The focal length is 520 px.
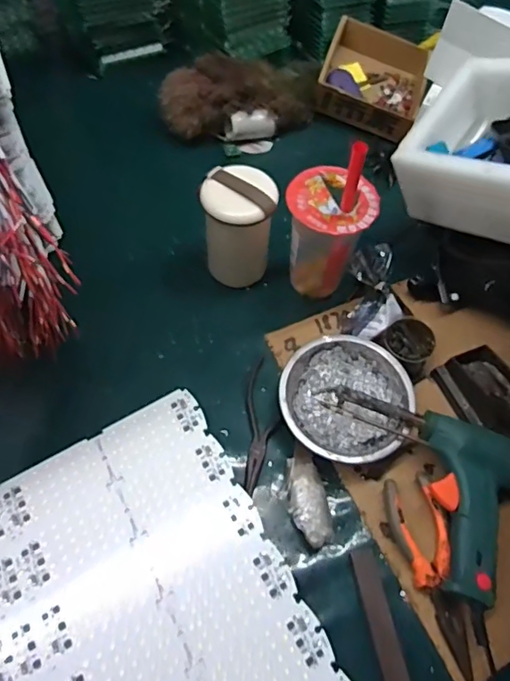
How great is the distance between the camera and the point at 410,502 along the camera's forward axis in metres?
0.489

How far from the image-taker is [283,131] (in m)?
0.730

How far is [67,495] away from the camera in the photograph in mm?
447

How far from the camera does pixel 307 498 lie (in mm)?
467

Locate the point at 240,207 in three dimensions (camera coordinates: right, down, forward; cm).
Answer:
(-1.4, -13.3, 51.0)

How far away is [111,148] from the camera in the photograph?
86.3 cm

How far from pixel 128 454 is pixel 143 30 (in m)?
0.625

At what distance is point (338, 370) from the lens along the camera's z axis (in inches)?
21.18

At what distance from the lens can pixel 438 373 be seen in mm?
549

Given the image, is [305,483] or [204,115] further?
[204,115]

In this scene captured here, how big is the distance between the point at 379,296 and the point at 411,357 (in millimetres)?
74

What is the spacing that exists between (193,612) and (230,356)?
244 mm

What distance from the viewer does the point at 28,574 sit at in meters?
0.421

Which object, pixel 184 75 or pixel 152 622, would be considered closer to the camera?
pixel 152 622

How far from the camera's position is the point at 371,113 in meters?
0.713

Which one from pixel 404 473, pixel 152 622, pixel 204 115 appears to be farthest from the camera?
pixel 204 115

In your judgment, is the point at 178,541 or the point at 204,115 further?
the point at 204,115

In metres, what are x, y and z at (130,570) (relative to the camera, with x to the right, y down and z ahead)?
(-0.096, 0.178, 0.420)

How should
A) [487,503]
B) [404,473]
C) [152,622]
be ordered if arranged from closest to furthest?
[152,622], [487,503], [404,473]

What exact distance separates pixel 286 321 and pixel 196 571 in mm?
273

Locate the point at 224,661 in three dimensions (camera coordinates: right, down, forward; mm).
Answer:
(-21, 230, 390)

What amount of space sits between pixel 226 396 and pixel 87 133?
22.37 inches

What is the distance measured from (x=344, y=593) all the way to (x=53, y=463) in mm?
272
